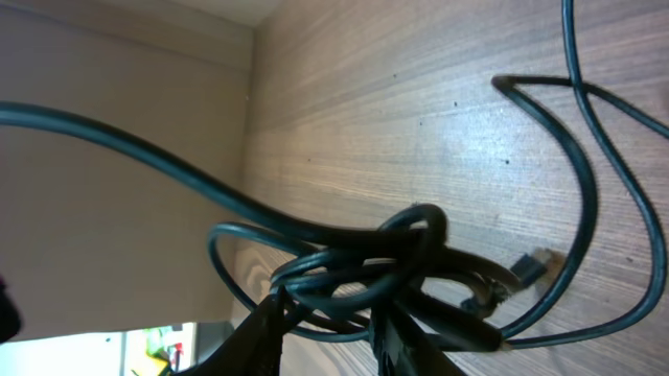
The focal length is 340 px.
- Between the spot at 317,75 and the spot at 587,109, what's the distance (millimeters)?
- about 419 millimeters
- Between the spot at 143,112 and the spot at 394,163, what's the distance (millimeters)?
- about 653 millimeters
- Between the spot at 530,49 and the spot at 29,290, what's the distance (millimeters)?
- about 968 millimeters
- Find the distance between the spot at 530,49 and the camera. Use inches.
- about 10.6 inches
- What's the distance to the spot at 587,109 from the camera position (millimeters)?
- about 233 millimeters
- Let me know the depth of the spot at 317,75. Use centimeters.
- about 57.5 centimeters
